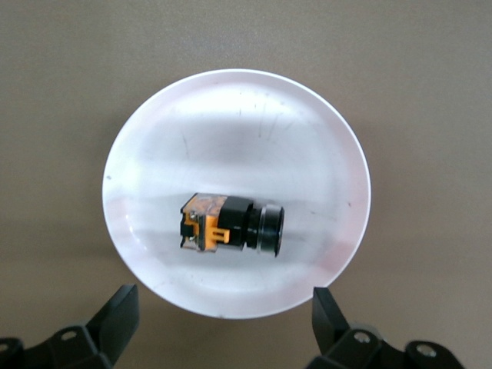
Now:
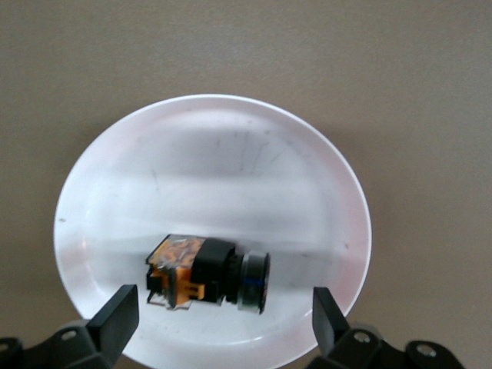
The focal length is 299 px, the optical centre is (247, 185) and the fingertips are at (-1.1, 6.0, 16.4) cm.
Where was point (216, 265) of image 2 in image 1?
[239, 214]
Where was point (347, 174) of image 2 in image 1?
[351, 140]
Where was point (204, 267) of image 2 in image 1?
[229, 216]
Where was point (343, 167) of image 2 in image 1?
[347, 134]
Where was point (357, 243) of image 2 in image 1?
[358, 202]
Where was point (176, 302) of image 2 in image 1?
[205, 246]
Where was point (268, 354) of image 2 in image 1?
[280, 298]
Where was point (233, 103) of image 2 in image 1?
[253, 77]
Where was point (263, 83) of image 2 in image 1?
[279, 60]
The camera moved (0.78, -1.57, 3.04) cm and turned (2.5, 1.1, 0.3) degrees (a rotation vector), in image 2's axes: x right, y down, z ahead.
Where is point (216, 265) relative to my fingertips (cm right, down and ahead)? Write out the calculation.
In image 1: (239, 214)
Lens distortion: small
Without the rotation = (239, 214) rotated by (-2.5, -1.1, -0.3) degrees = (233, 227)
Shift in y = 227 - 265 = -38 px
Pixels from centre = 227 - 185 = 42 px
Depth = (focal length * move down - pixels from centre * move ahead) / shift = (299 * (-1.57) - 42 * 3.04) / (-38) = (-469.43 - 127.68) / (-38) = -597.11 / (-38) = 15.7 cm
Right of the camera = (x - centre x) * depth / focal length = (216 - 247) * 15.7 / 299 = -1.6 cm
Down from the camera = (y - centre y) * depth / focal length = (265 - 185) * 15.7 / 299 = 4.2 cm
Offset = (right, down, depth) - fingertips = (-1.6, 4.2, 15.7) - (-1.1, 6.0, 16.4) = (-0.5, -1.8, -0.7) cm
Would closing now pinch that exact spot? no
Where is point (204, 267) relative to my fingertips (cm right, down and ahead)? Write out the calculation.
In image 1: (229, 216)
Lens distortion: small
Without the rotation = (229, 216) rotated by (-2.5, -1.1, -0.3) degrees = (223, 229)
Shift in y = 229 - 267 = -38 px
Pixels from centre = 229 - 185 = 44 px
Depth = (focal length * move down - pixels from centre * move ahead) / shift = (299 * (-1.57) - 44 * 3.04) / (-38) = (-469.43 - 133.76) / (-38) = -603.19 / (-38) = 15.9 cm
Right of the camera = (x - centre x) * depth / focal length = (204 - 247) * 15.9 / 299 = -2.3 cm
Down from the camera = (y - centre y) * depth / focal length = (267 - 185) * 15.9 / 299 = 4.4 cm
Offset = (right, down, depth) - fingertips = (-2.3, 4.4, 15.9) - (-1.1, 6.0, 16.4) = (-1.2, -1.6, -0.5) cm
Would closing now pinch that exact spot? maybe
